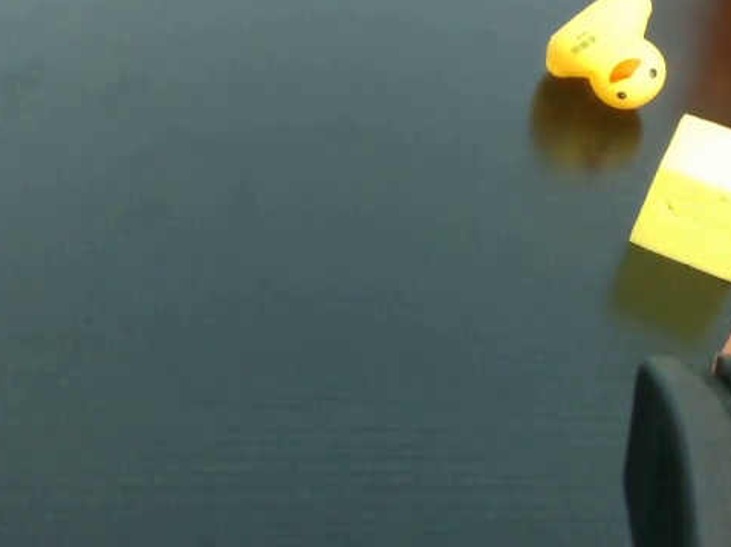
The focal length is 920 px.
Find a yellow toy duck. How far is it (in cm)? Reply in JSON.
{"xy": [603, 46], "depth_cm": 38.9}
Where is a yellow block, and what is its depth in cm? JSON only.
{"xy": [711, 191], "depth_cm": 31.5}
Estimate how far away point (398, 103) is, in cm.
39.4
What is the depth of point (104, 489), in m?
0.243
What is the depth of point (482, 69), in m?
0.422
